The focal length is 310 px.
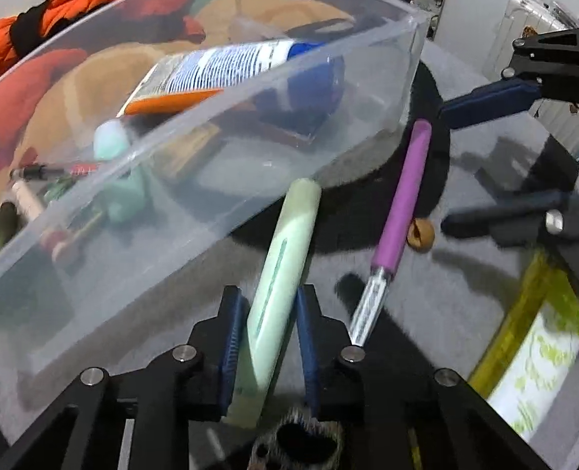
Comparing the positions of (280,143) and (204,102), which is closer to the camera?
(204,102)

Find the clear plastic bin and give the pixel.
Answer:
[36,240]

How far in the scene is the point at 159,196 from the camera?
90mm

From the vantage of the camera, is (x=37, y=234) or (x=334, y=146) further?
(x=334, y=146)

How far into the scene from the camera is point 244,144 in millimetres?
99

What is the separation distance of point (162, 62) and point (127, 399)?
20.1 cm

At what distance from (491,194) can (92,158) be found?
249 millimetres

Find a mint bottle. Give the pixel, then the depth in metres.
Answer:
[116, 144], 0.149 metres

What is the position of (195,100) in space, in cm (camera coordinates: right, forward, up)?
(-5.0, 14.8, 7.2)

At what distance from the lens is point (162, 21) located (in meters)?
0.164

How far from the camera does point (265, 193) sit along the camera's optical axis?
0.137 metres

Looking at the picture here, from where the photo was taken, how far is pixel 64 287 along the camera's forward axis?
8.6 centimetres

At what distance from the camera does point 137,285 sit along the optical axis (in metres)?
0.120

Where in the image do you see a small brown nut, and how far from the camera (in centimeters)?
(420,235), 13.3 centimeters

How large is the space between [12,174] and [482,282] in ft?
1.020

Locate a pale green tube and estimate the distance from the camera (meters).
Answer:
(285, 254), 0.123 meters

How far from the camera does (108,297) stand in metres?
0.111

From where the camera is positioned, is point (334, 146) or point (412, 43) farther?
point (334, 146)

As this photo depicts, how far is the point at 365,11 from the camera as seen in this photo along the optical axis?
0.402ft

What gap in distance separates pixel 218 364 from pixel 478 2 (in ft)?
4.618

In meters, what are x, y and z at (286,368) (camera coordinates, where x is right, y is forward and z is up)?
(-0.001, 0.117, -0.055)
